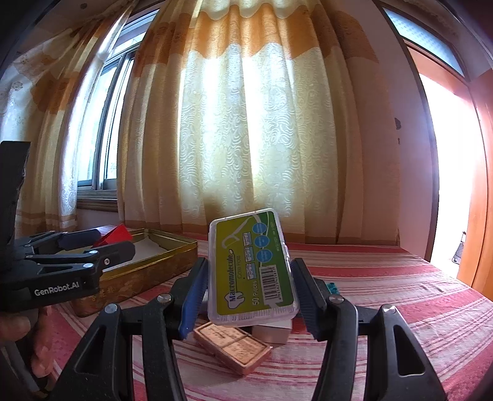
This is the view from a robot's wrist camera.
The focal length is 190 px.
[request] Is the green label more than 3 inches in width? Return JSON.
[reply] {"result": false}
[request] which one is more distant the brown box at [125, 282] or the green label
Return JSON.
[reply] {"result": "brown box"}
